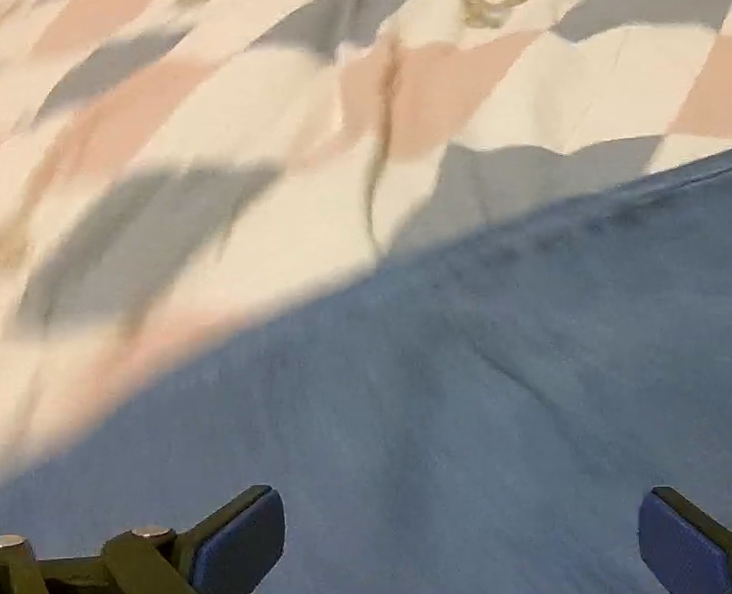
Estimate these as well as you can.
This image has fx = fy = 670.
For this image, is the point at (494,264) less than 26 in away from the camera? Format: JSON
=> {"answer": true}
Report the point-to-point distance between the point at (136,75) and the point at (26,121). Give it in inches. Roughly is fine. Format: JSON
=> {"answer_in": 5}
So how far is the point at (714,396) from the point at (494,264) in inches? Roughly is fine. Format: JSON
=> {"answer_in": 5}
